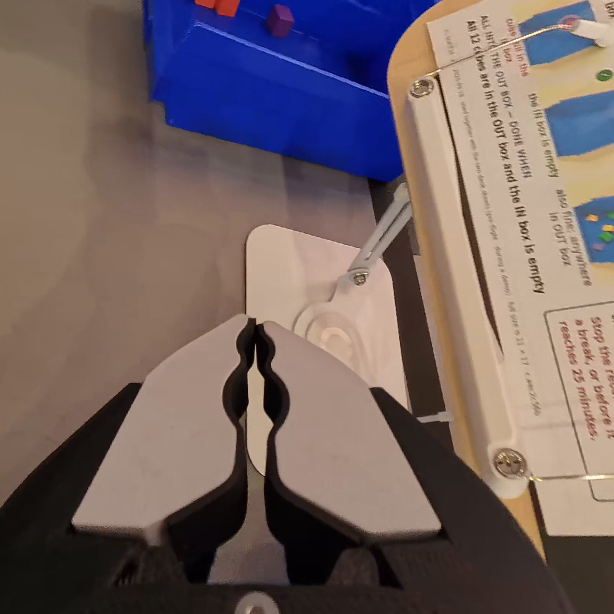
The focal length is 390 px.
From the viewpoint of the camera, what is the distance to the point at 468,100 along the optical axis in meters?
0.241

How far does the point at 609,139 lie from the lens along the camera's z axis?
0.216 m

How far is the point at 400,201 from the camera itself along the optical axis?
277mm

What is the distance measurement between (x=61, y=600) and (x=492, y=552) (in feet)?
0.216

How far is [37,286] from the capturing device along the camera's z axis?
0.244 metres

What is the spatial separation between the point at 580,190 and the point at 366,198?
270 millimetres

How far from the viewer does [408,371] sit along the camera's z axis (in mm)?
405

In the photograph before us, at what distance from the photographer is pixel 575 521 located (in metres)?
0.168

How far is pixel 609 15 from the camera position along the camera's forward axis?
23.6cm

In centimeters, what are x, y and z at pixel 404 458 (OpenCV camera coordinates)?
(1.9, 3.0, 7.8)

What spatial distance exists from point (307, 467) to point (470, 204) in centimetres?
18.9

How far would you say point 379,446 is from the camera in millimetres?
80

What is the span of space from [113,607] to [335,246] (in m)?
0.379

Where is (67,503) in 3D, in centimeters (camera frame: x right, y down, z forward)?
(-4.2, 3.4, 6.0)

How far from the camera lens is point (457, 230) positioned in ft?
0.644

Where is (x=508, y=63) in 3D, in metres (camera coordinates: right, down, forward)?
(0.106, -0.129, 0.242)
